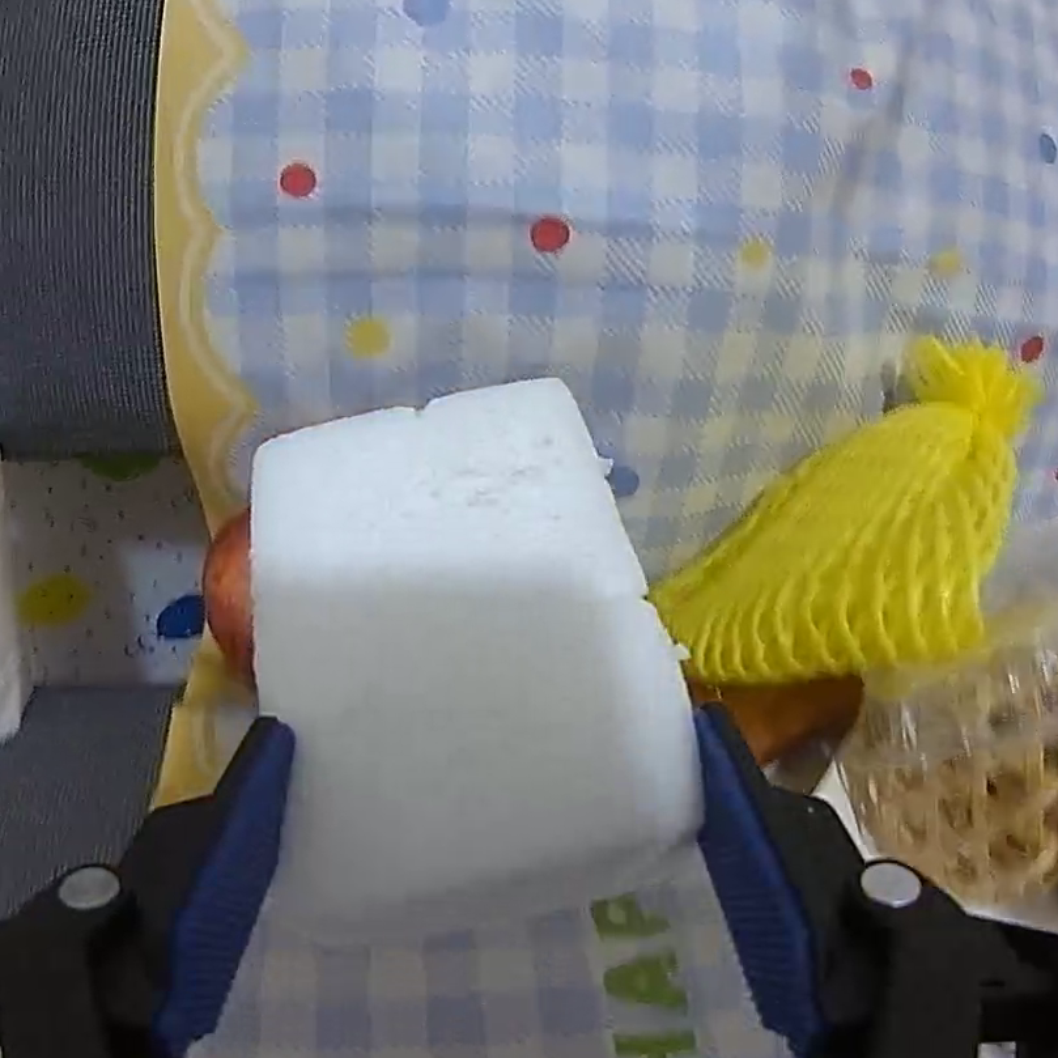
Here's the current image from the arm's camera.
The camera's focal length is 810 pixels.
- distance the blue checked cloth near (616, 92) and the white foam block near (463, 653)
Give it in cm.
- Estimated: 20.4 centimeters.
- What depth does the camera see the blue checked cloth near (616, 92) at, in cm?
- Looks like 23.5 centimeters.
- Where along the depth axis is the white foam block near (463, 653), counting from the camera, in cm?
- About 12.5 centimeters from the camera.
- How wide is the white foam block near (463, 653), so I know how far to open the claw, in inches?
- Around 2.6 inches, I'd say.
